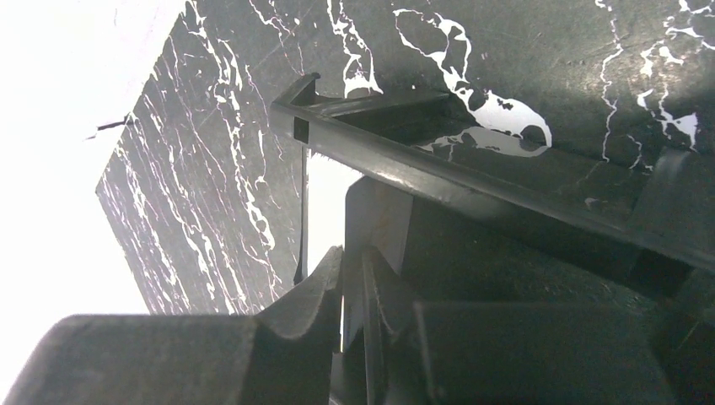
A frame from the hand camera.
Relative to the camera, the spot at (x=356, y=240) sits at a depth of 14.4 cm.
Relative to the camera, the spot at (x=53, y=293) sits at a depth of 67.6 cm.
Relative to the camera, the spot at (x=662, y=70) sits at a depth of 10.9 cm.
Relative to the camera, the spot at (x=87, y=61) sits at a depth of 31.5 cm.
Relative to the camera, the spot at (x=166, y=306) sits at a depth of 61.5 cm.
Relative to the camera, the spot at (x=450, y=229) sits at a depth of 17.2 cm.
